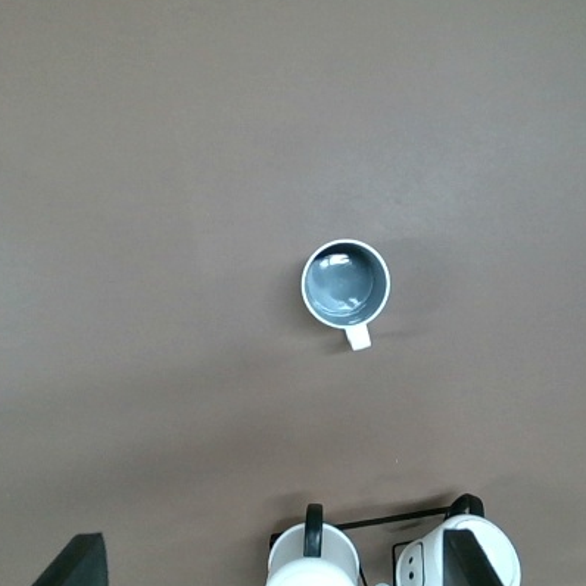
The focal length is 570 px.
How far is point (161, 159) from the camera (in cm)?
60.1
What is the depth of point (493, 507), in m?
0.644
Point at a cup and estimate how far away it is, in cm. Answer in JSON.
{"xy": [346, 280], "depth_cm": 58.7}
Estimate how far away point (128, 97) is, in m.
0.592
